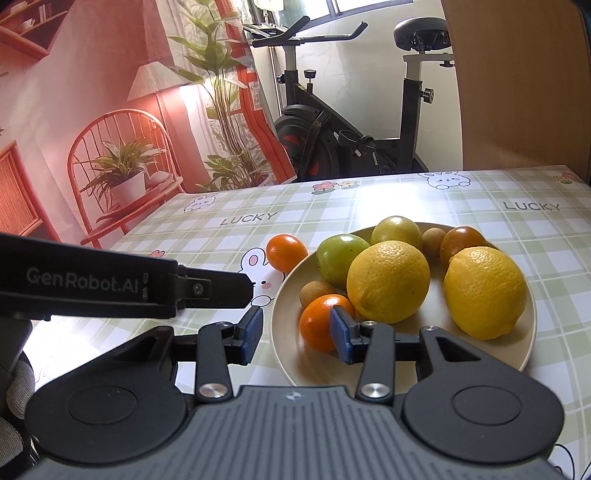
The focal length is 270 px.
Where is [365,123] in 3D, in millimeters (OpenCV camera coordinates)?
(367, -618, 1279)

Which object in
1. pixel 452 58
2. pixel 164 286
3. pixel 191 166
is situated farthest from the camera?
pixel 191 166

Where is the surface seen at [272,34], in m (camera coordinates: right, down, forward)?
(-0.095, -0.925, 0.956)

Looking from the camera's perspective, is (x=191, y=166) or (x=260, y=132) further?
(x=260, y=132)

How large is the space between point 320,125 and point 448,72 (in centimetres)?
61.6

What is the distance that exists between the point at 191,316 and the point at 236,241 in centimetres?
13.4

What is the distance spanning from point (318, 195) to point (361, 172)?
0.816 m

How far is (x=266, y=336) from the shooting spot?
21.5cm

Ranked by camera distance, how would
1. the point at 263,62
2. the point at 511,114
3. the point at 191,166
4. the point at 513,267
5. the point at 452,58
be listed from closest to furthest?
the point at 513,267 → the point at 511,114 → the point at 452,58 → the point at 191,166 → the point at 263,62

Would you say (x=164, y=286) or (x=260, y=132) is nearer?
(x=164, y=286)

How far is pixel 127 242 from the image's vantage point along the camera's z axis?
1.554 ft

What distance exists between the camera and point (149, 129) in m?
0.823

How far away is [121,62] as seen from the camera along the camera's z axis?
0.656 meters

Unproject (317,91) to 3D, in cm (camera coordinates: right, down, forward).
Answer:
(12.7, -82.5, 132.4)

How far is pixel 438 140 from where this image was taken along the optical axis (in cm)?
105.4

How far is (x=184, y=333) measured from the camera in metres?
0.237

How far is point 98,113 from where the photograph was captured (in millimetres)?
663

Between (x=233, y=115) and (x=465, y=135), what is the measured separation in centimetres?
94.1

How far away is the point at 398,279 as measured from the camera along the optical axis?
15.9 cm

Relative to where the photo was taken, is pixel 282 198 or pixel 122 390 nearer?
pixel 122 390

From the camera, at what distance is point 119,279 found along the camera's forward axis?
79mm

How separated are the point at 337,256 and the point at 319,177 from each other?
3.699 ft

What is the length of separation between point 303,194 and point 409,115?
0.656m
